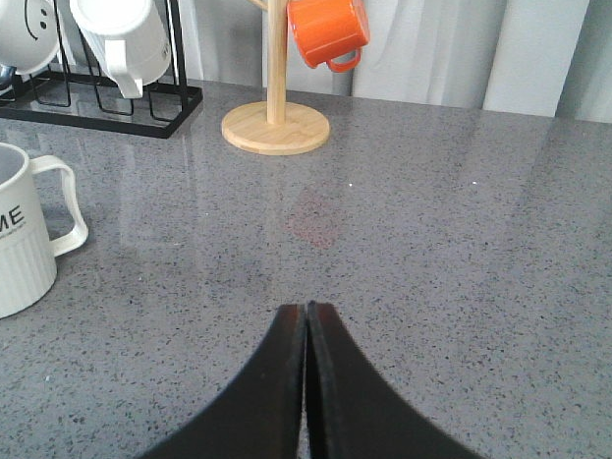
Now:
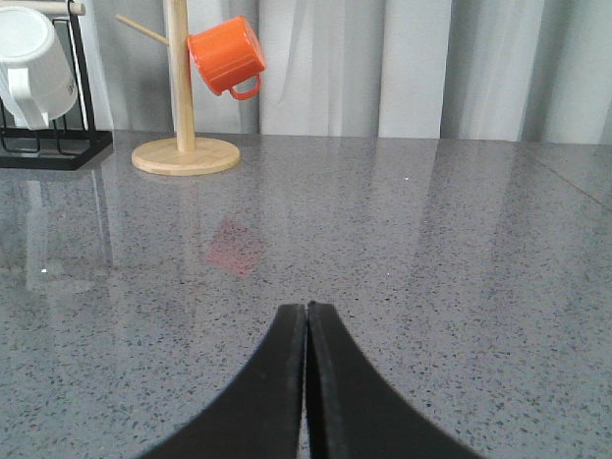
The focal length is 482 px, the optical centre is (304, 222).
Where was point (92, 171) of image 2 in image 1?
[183, 141]
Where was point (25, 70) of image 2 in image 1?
[121, 42]
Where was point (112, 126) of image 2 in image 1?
[202, 77]
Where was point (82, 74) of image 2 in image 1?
[175, 32]
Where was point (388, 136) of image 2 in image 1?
[495, 109]
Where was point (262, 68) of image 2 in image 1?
[365, 42]
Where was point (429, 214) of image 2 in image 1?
[533, 237]
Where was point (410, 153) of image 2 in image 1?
[517, 139]
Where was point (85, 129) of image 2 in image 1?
[177, 84]
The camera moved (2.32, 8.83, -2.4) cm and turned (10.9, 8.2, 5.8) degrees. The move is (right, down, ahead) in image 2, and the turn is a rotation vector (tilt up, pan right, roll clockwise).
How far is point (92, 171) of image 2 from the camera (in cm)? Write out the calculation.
Same point in image 1: (183, 141)
Lens distortion: small
Without the rotation = (183, 141) rotated by (-10.9, -8.2, -5.8) degrees = (105, 248)
Shift in y = 248 - 171 = 77 px
Pixels from centre = 248 - 222 = 26 px
Depth = (focal length * move down - pixels from centre * move ahead) / shift = (482 * 8.83 - 26 * (-2.4)) / 77 = (4256.06 - (-62.4)) / 77 = 4318.46 / 77 = 56.1 cm
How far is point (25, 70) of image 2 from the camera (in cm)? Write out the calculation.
Same point in image 1: (121, 42)
Lens distortion: small
Without the rotation = (121, 42) rotated by (-10.9, -8.2, -5.8) degrees = (35, 155)
Shift in y = 155 - 70 = 85 px
Pixels from centre = 155 - 222 = -67 px
Depth = (focal length * move down - pixels from centre * move ahead) / shift = (482 * 8.83 - (-67) * (-2.4)) / 85 = (4256.06 - 160.8) / 85 = 4095.26 / 85 = 48.2 cm
